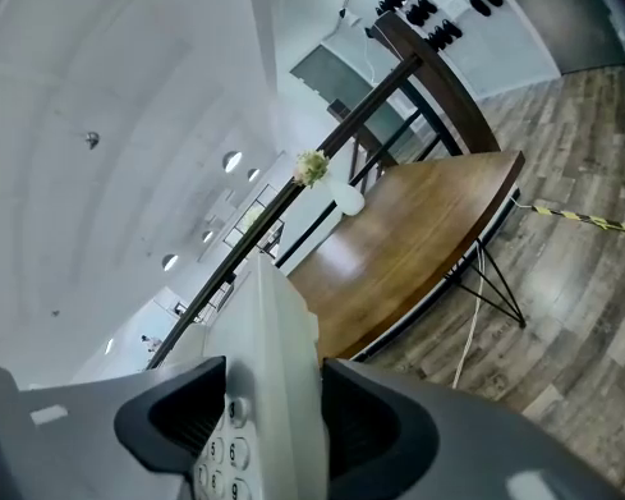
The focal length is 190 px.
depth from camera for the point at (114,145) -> 1996 millimeters
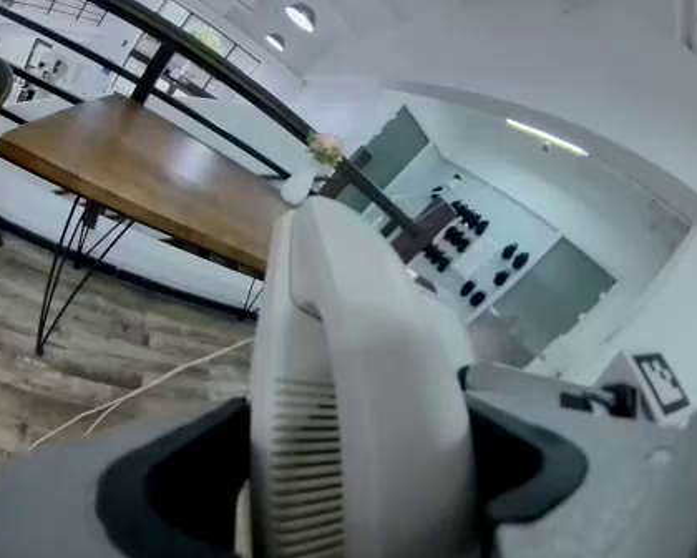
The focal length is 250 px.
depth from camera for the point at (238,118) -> 2069 millimeters
